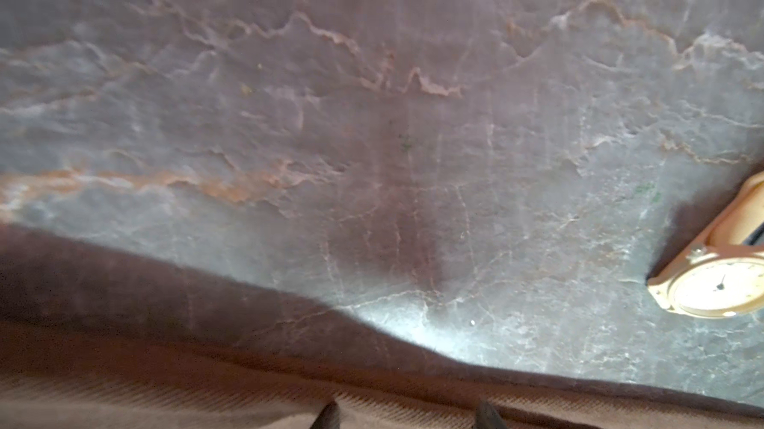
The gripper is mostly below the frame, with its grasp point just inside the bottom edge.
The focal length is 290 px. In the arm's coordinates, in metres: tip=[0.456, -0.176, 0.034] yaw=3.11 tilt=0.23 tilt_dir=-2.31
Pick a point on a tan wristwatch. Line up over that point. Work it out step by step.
Tan wristwatch: at (720, 288)
Going straight down, the gripper lands at: (397, 375)
Error right in the picture ≈ 0.118 m
Error up in the picture ≈ 0.034 m
Picture right, in the arm's axes = (cos(yaw), sin(yaw)) = (cos(3.11), sin(3.11)) = (-1.000, 0.032)
Picture up, in the arm's axes = (-sin(yaw), cos(yaw)) = (-0.032, -1.000)
Move = error right * picture right + error up * picture up = 0.118 * (-1.000, 0.032) + 0.034 * (-0.032, -1.000) = (-0.119, -0.030) m
Goal = tip + move = (0.456, -0.176) + (-0.119, -0.030) = (0.337, -0.206) m
Length of the move = sqrt((-0.119)^2 + (-0.030)^2) = 0.123 m
Lined up already (within 0.02 m)? 0.123 >= 0.02, so no
